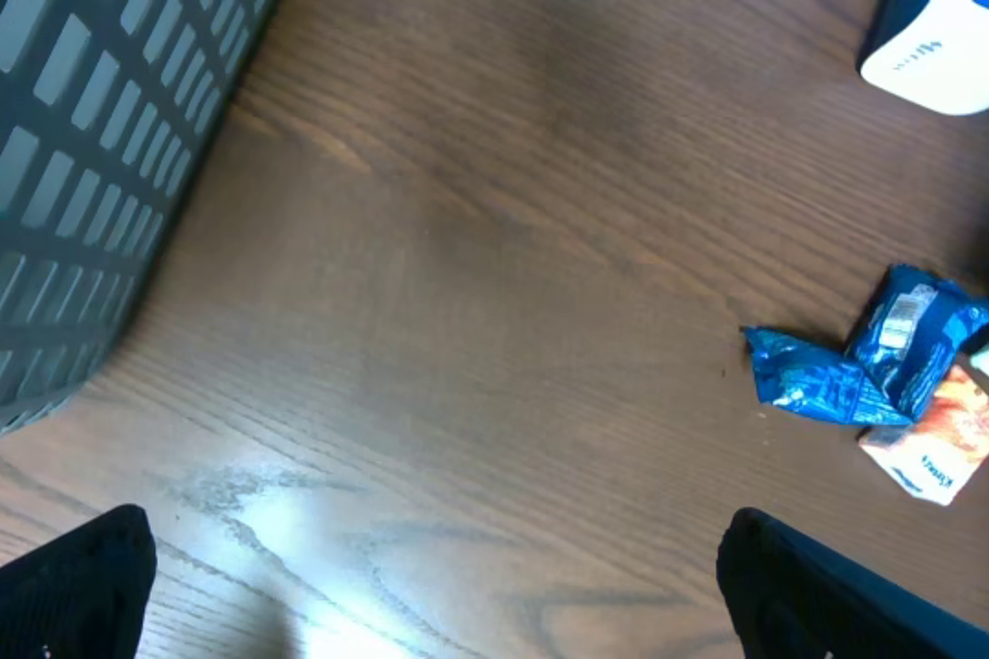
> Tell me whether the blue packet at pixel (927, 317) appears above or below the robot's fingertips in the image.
In the image, the blue packet at pixel (927, 317) is above the robot's fingertips.
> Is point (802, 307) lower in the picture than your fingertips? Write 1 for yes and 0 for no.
0.
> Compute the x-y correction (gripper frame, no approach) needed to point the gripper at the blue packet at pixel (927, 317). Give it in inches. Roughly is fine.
Shift 12 in right and 3 in down.
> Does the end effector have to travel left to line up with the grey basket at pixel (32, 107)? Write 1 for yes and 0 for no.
1
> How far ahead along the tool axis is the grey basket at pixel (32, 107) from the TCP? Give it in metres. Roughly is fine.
About 0.12 m along the axis.
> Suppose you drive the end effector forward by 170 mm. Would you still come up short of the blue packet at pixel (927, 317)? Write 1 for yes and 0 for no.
1
